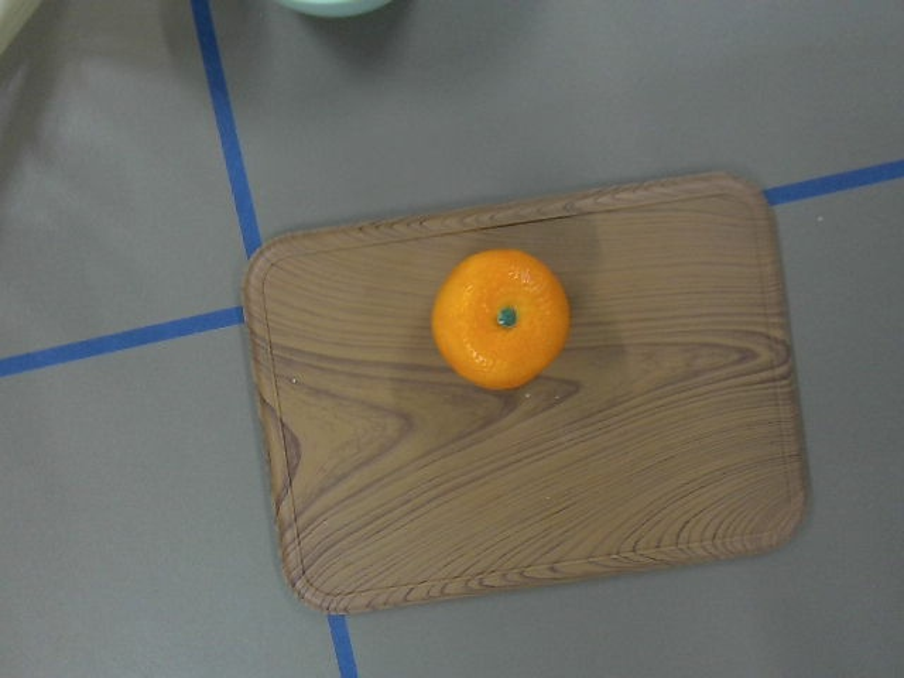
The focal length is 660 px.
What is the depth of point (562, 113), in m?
0.379
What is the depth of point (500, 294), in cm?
31.7
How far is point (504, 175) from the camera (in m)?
0.379
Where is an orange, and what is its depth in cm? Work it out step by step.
Position in the image: (500, 307)
Edge pixels: (451, 366), (549, 268)
Apparent span = √((549 − 451)² + (366 − 268)²) = 139 px
Actual span ≈ 6.8 cm
Distance from the camera = focal length × actual span / apparent span = 660 × 6.8 / 139 = 32.3 cm
